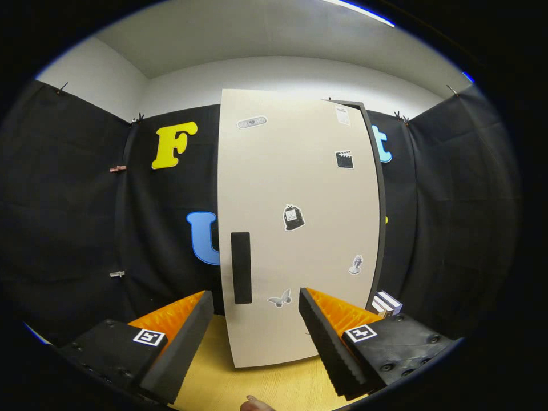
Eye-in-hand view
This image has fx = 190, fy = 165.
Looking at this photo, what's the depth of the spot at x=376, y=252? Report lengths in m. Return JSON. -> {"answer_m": 0.345}
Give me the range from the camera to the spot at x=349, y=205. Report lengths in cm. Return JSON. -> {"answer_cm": 33.6}
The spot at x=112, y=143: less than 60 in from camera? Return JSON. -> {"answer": true}
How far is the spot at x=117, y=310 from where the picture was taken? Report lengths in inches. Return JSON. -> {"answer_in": 21.5}
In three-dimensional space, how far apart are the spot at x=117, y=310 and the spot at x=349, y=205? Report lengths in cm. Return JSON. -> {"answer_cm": 113.3}
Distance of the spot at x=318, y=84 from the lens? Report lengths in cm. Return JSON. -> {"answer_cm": 93.9}
